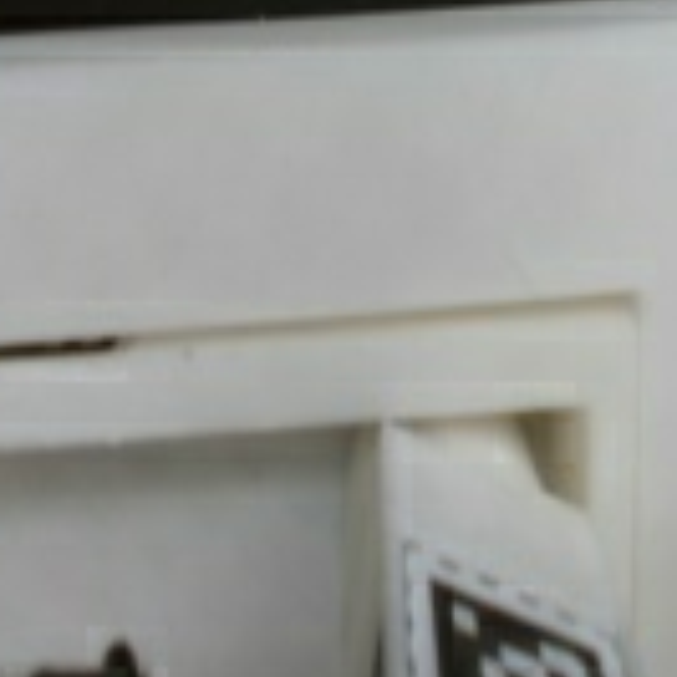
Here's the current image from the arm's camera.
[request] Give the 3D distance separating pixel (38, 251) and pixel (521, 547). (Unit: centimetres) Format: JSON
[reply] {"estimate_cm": 6.5}
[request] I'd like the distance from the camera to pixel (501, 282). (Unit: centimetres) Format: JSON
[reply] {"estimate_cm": 10.7}
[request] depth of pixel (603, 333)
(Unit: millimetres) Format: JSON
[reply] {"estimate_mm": 107}
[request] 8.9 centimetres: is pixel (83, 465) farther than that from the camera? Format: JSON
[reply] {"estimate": true}
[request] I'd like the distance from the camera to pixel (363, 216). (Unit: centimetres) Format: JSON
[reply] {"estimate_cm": 10.6}
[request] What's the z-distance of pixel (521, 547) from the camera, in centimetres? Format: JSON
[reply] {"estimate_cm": 9.9}
